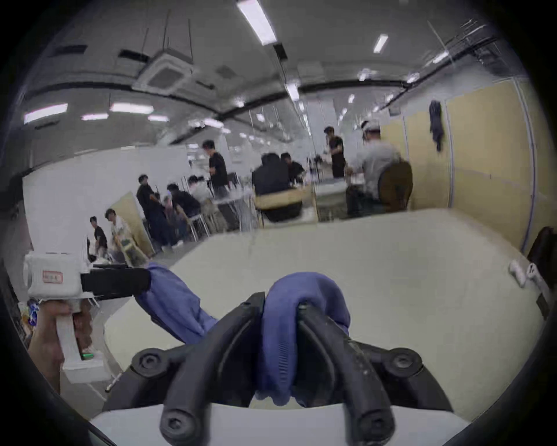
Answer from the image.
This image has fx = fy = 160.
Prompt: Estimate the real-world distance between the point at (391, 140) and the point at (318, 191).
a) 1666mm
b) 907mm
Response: a

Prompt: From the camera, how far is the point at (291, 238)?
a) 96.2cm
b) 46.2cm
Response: a

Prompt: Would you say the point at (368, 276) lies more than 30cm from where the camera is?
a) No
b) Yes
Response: b

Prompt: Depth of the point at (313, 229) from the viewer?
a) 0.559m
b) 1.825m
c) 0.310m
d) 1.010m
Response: d

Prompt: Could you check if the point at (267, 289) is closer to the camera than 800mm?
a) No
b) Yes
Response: b

